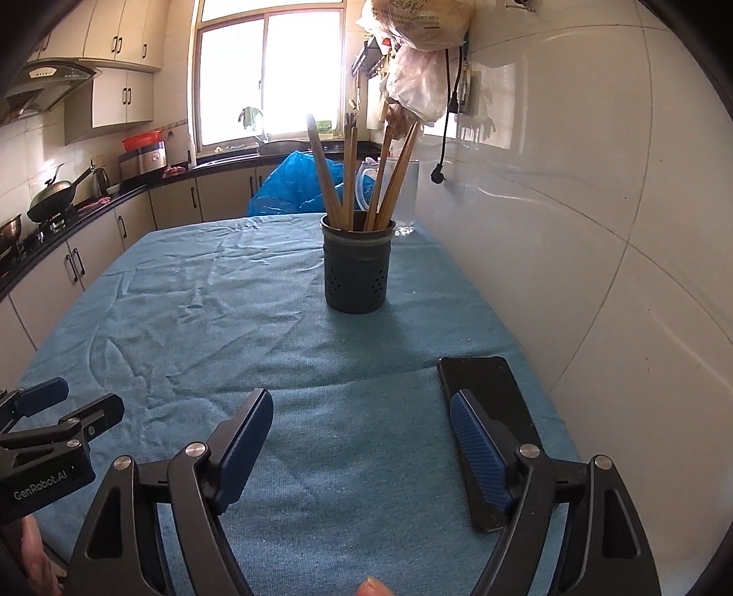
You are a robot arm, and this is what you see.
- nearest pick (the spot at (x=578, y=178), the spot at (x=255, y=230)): The spot at (x=578, y=178).
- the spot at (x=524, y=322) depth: 425 mm.
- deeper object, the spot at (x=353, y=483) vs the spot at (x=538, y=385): The spot at (x=538, y=385).
